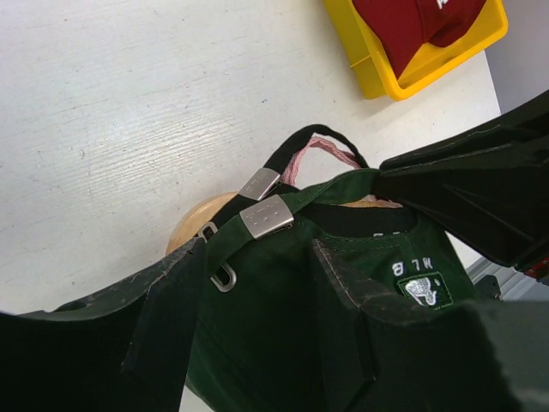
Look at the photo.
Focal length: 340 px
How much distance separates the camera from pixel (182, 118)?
34.3 centimetres
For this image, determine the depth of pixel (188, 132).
34.6 centimetres
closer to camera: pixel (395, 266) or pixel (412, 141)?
Pixel (395, 266)
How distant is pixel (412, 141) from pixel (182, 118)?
31.9 centimetres
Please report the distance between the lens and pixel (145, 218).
33.0 centimetres
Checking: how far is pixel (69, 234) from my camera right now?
30.3 centimetres
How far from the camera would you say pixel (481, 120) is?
53.6 centimetres
